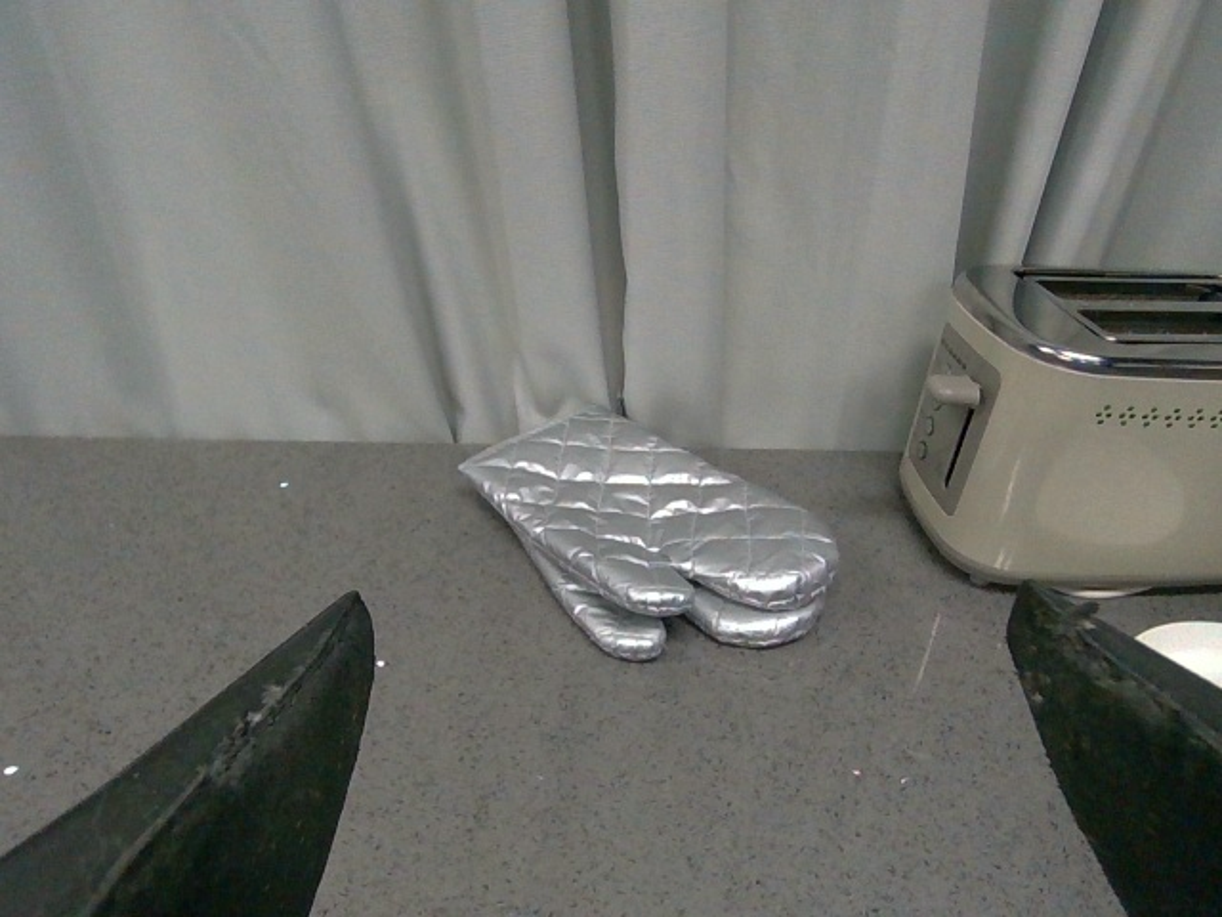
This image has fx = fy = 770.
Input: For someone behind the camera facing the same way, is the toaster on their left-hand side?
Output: no
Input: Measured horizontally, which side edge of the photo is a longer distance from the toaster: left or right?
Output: left
